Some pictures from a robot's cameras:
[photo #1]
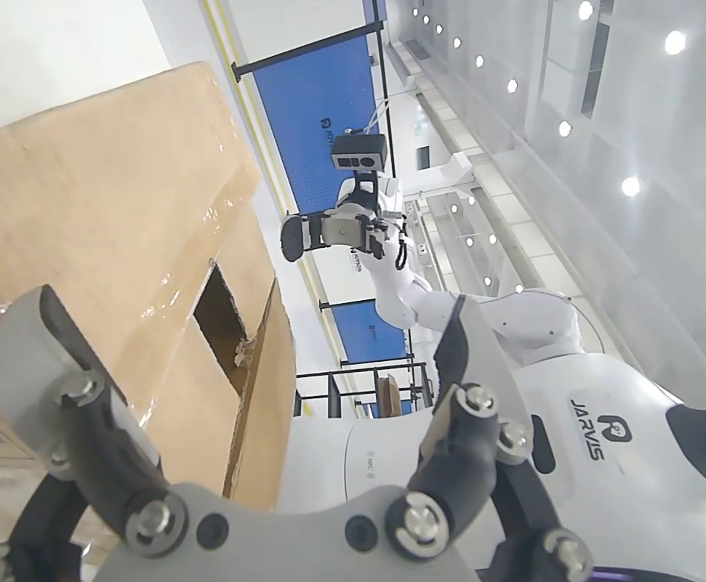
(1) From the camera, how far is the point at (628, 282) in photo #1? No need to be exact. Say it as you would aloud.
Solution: Four hundred seventy-four centimetres
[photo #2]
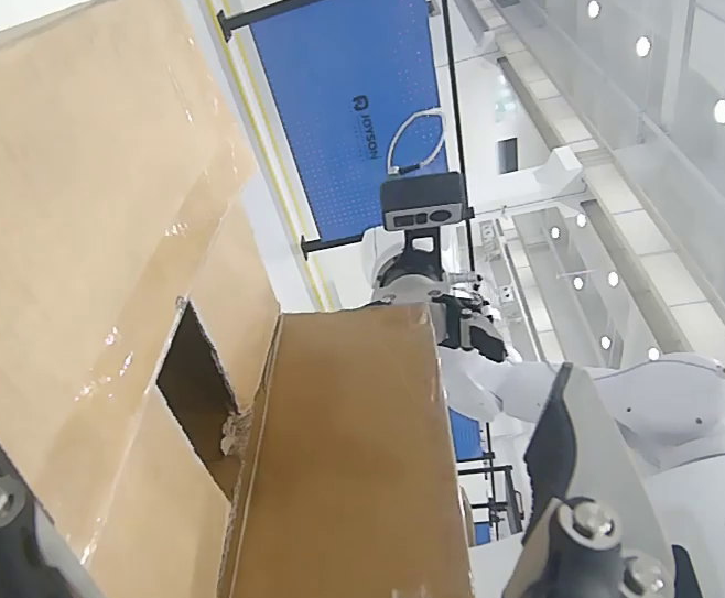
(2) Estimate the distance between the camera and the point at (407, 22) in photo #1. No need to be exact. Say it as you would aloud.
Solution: Six hundred forty-five centimetres
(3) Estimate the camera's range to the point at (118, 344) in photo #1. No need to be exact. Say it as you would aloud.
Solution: Thirteen centimetres
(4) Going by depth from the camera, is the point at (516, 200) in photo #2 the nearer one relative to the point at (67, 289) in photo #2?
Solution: No
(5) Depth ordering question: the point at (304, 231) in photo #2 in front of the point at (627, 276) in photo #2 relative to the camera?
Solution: Yes
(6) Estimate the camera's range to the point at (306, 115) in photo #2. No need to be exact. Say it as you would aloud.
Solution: Three hundred twelve centimetres
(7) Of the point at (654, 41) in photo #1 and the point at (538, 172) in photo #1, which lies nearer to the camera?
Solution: The point at (654, 41) in photo #1
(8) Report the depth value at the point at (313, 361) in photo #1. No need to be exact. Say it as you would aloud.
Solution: Three hundred eighty-four centimetres
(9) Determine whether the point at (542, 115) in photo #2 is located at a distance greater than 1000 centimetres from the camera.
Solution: No
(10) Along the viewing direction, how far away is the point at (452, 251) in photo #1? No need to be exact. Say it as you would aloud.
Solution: Six hundred thirty-four centimetres
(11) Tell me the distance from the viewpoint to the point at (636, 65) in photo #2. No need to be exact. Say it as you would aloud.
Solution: Six hundred forty-five centimetres
